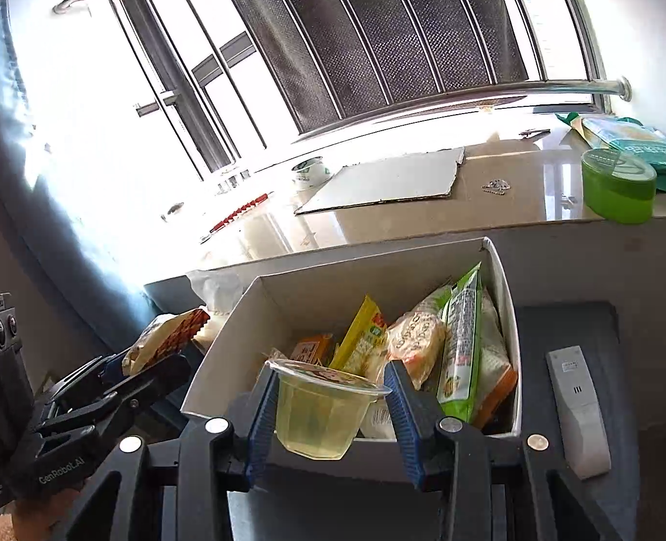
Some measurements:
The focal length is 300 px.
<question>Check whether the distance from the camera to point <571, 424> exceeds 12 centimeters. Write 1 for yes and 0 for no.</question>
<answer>1</answer>
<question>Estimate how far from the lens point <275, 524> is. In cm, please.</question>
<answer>It's 21.8 centimeters away.</answer>
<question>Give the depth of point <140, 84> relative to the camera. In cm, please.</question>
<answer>It's 65.5 centimeters away.</answer>
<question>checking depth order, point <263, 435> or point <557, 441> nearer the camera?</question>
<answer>It's point <263, 435>.</answer>
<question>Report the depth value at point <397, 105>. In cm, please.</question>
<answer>I'd say 61.2 centimeters.</answer>
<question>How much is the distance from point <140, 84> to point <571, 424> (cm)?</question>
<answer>Somewhere around 118.9 centimeters.</answer>
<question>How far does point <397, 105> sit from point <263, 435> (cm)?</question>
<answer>Approximately 71.1 centimeters.</answer>
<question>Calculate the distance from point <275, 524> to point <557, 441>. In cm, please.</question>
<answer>Looks like 29.0 centimeters.</answer>
